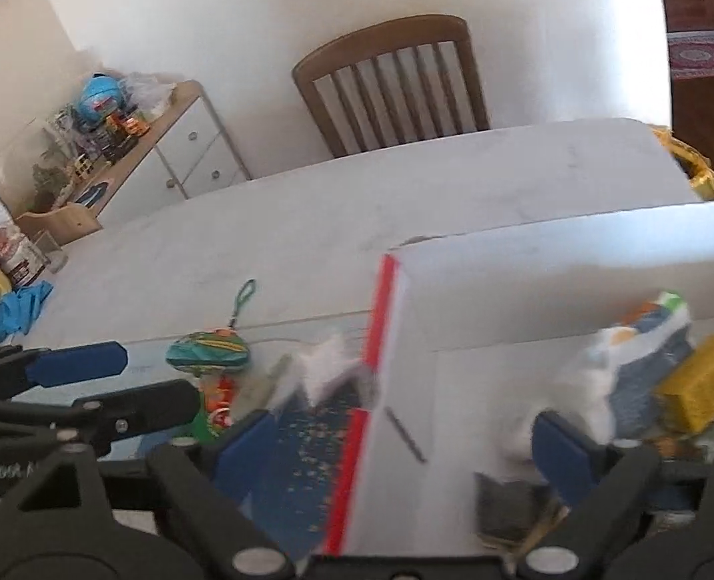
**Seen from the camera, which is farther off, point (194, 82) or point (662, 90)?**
Point (194, 82).

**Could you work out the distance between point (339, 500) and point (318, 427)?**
17.2 cm.

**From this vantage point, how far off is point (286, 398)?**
42.6 cm.

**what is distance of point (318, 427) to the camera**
39.1 cm.

